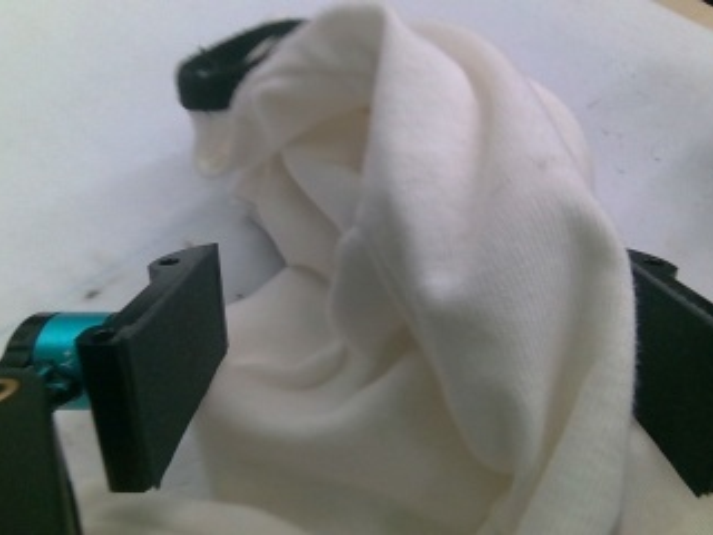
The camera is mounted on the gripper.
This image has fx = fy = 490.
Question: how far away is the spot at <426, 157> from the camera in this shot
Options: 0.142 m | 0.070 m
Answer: 0.070 m

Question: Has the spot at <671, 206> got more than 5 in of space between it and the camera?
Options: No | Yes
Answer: Yes

